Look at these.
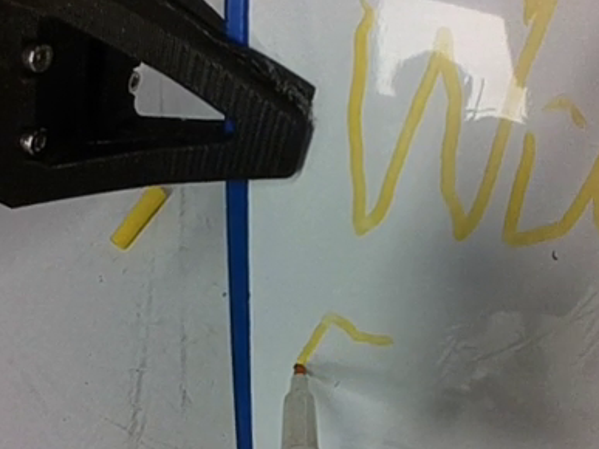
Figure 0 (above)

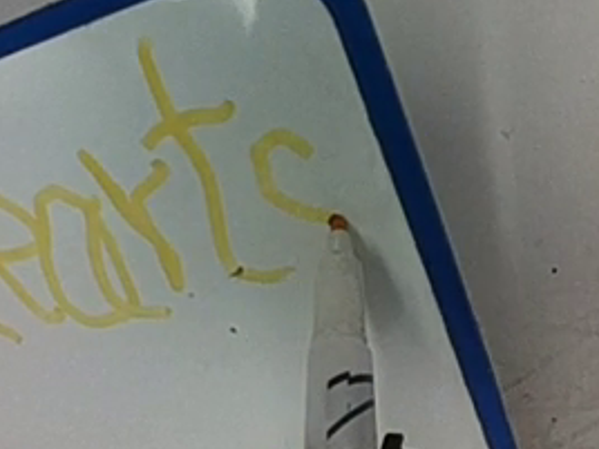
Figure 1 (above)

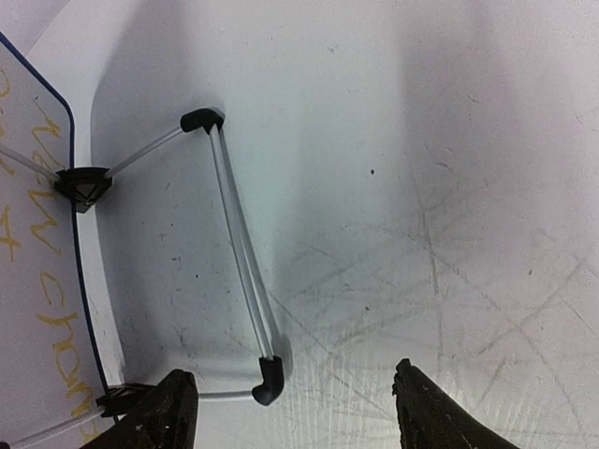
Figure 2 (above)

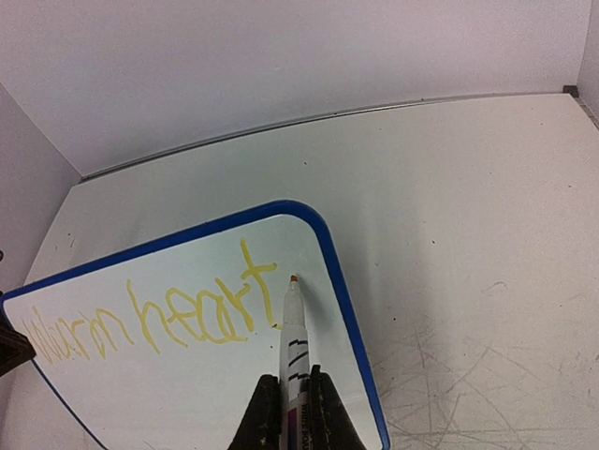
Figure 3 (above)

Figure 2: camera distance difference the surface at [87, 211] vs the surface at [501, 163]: 13.6 cm.
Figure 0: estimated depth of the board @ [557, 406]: 11.3 cm.
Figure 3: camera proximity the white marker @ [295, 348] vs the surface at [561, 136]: The white marker @ [295, 348].
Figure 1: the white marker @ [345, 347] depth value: 11.4 cm.
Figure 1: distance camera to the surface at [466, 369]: 16.0 cm.
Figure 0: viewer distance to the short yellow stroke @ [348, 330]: 13.1 cm.
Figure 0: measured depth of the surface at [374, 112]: 10.8 cm.
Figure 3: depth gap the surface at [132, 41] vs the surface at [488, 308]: 18.2 cm.
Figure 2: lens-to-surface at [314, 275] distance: 14.2 cm.
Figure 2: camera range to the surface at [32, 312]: 12.6 cm.
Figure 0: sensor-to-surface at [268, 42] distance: 11.2 cm.
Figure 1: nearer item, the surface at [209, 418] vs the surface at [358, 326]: The surface at [358, 326].
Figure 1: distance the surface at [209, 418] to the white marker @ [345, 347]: 7.4 cm.
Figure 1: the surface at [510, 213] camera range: 29.6 cm.
